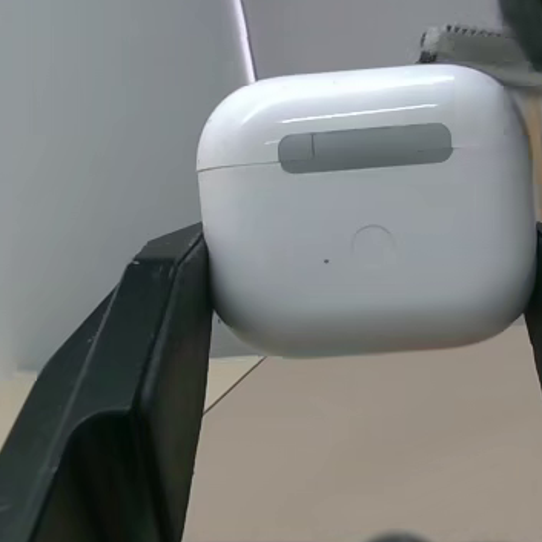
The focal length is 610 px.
[INFO] distance camera to the white case: 9 cm
[INFO] object width the white case: 5 cm
